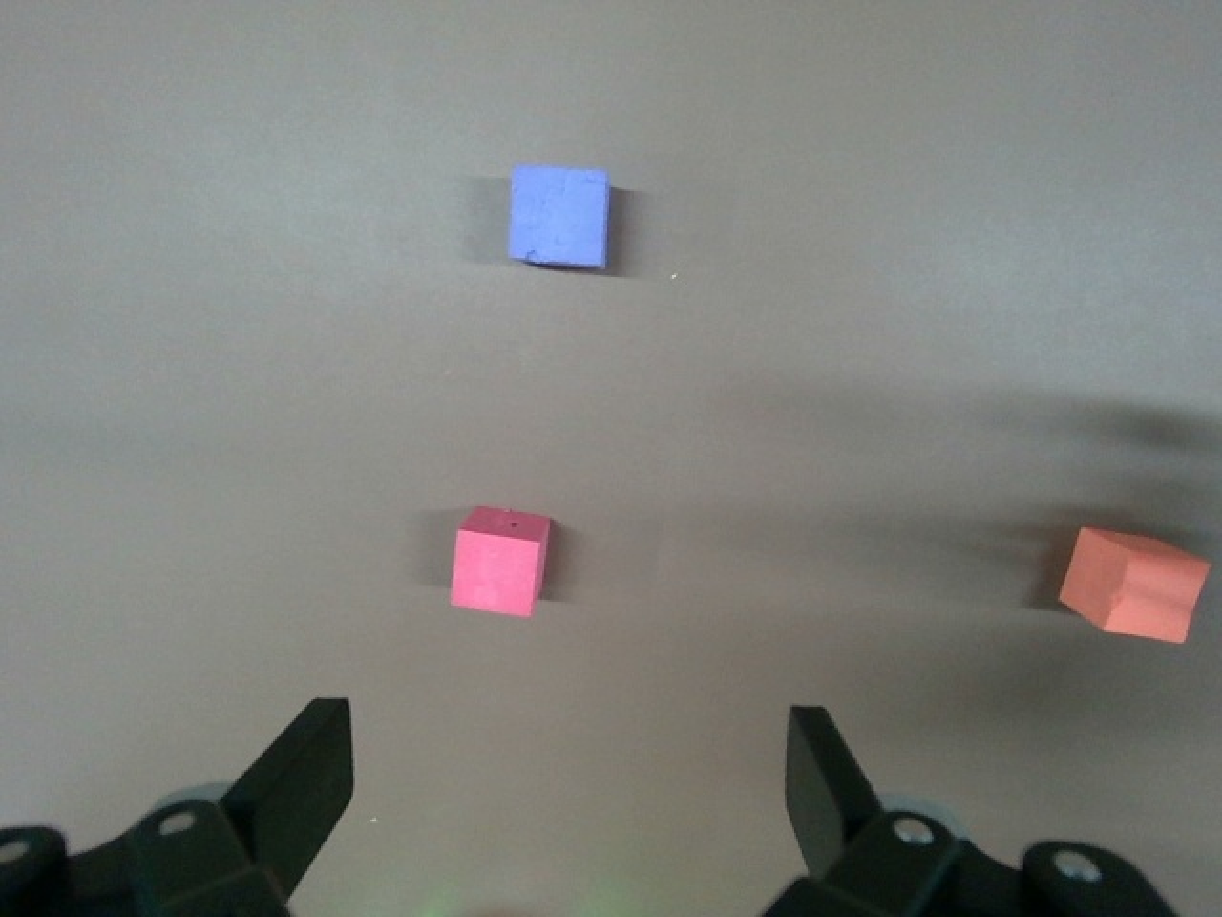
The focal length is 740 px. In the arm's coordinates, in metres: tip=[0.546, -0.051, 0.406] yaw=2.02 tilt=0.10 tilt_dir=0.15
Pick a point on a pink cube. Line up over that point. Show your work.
Pink cube: at (503, 543)
Going straight down, the gripper lands at: (619, 448)
Error right in the picture ≈ -0.083 m
Error up in the picture ≈ -0.059 m
Picture right, in the arm's axes = (cos(yaw), sin(yaw)) = (cos(2.02), sin(2.02)) = (-0.434, 0.901)
Picture up, in the arm's axes = (-sin(yaw), cos(yaw)) = (-0.901, -0.434)
Move = error right × picture right + error up × picture up = -0.083 × (-0.434, 0.901) + (-0.059) × (-0.901, -0.434) = (0.089, -0.049) m
New position = tip + move = (0.546, -0.051) + (0.089, -0.049) = (0.635, -0.100) m
Length of the move = √(0.089² + (-0.049)²) = 0.102 m
Lined up to begin with (within 0.02 m)? 0.102 ≥ 0.02, so no
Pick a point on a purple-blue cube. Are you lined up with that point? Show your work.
Purple-blue cube: at (558, 205)
Going straight down, the gripper lands at: (619, 448)
Error right in the picture ≈ -0.034 m
Error up in the picture ≈ 0.169 m
Picture right, in the arm's axes = (cos(yaw), sin(yaw)) = (cos(2.02), sin(2.02)) = (-0.434, 0.901)
Picture up, in the arm's axes = (-sin(yaw), cos(yaw)) = (-0.901, -0.434)
Move = error right × picture right + error up × picture up = -0.034 × (-0.434, 0.901) + 0.169 × (-0.901, -0.434) = (-0.138, -0.104) m
New position = tip + move = (0.546, -0.051) + (-0.138, -0.104) = (0.408, -0.155) m
Length of the move = √((-0.138)² + (-0.104)²) = 0.173 m
Lined up (within 0.02 m)? 0.173 ≥ 0.02, so no
